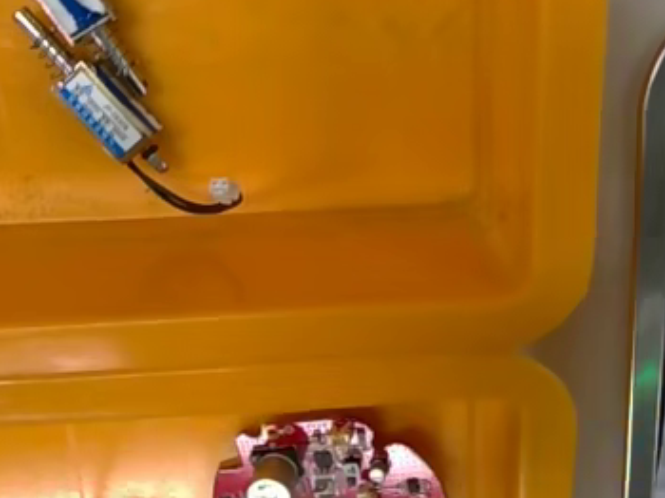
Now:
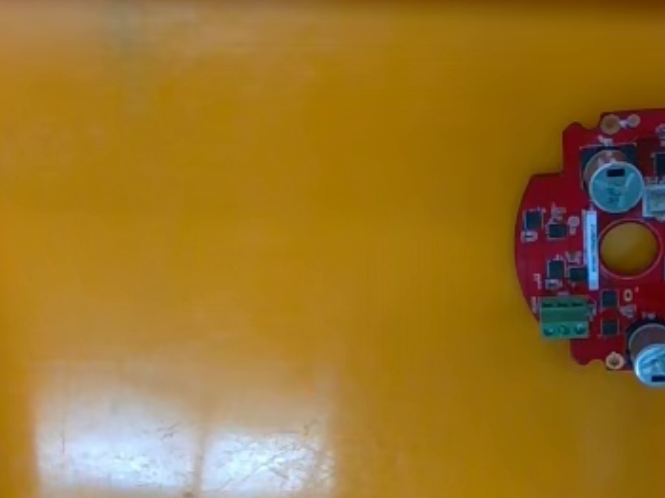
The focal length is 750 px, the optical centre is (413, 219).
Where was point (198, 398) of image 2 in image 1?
out of view
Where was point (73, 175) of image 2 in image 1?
out of view
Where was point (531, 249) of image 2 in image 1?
out of view
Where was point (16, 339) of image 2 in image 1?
out of view
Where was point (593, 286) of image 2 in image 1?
out of view
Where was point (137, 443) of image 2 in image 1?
out of view
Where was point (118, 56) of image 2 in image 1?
out of view
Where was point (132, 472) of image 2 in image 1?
out of view
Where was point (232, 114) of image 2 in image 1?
out of view
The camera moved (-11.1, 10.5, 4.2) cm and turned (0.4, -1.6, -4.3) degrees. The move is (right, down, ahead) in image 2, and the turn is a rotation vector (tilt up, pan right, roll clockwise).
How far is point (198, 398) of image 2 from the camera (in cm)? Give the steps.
Same point in image 1: out of view, so can't triangulate
Depth ≈ 26.8 cm
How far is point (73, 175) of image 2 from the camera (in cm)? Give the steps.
Same point in image 1: out of view, so can't triangulate
Depth ≈ 23.8 cm
